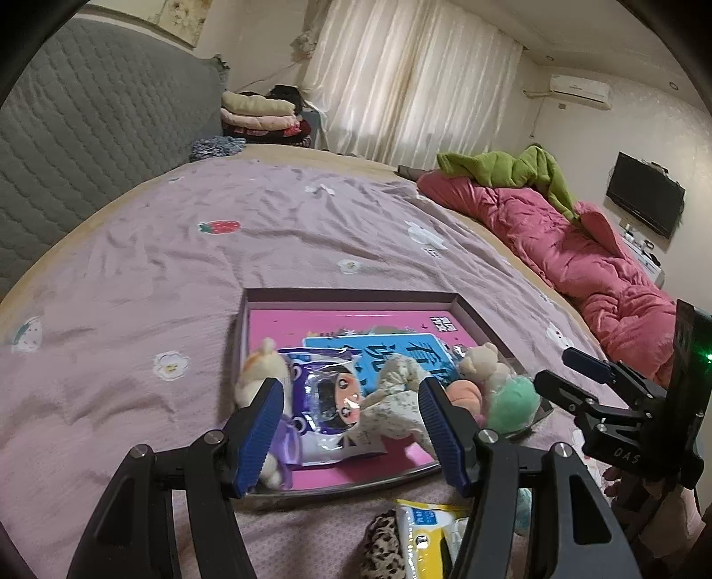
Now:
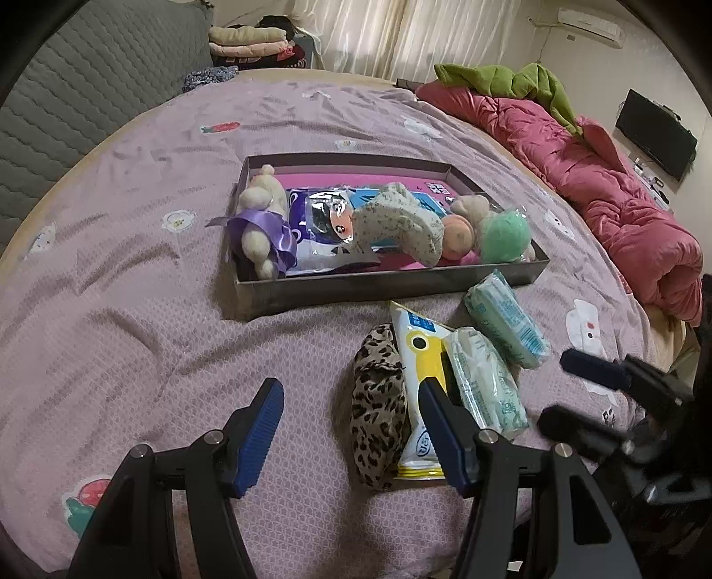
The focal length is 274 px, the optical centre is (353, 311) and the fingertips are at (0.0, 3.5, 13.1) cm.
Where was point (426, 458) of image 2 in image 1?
out of view
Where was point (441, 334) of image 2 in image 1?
[442, 523]
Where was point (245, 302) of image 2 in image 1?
[254, 504]
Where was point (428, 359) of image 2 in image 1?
[429, 558]
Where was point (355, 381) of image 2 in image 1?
[360, 567]
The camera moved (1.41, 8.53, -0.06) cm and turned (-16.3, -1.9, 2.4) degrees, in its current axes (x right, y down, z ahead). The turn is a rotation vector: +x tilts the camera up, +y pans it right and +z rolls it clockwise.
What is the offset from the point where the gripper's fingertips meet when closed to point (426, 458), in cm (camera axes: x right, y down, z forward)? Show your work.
In image 1: out of view, so can't triangulate
Depth by eye ≈ 12.3 cm
Right of the camera ≈ 3.8 cm
Down from the camera ≈ 7.5 cm
From the fingertips = (right, down, depth) - fingertips = (3.8, 7.5, 12.3) - (0.0, 3.5, 13.1) = (3.8, 4.0, -0.8) cm
Between the fingers? no
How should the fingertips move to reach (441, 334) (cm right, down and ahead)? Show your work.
In image 1: (442, 523)
Lens distortion: too large to triangulate
Depth by eye ≈ 17.8 cm
Right of the camera ≈ 6.0 cm
Down from the camera ≈ 1.5 cm
From the fingertips = (right, down, depth) - fingertips = (6.0, 1.5, 17.8) - (0.0, 3.5, 13.1) = (6.0, -2.0, 4.7) cm
Between the fingers? no
